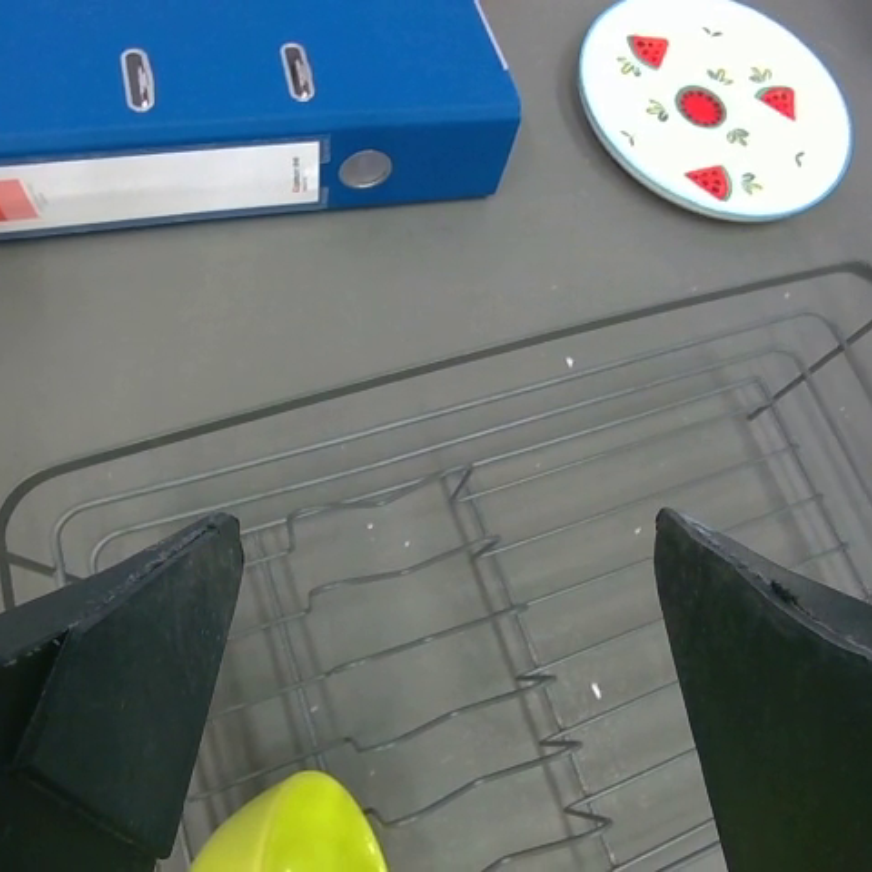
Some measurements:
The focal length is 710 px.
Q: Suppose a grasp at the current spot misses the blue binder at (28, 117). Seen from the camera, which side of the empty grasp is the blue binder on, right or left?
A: Left
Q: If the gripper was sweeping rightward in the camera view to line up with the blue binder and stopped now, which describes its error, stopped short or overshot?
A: Overshot
